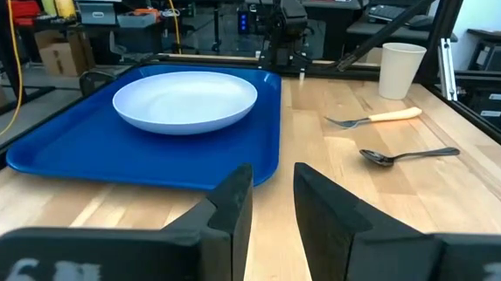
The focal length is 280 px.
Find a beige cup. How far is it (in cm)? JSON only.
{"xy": [402, 54], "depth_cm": 57.0}
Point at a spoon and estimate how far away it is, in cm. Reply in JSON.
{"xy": [382, 160], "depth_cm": 38.3}
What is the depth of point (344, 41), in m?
1.136
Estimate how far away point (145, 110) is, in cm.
50.0
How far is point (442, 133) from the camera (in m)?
0.477
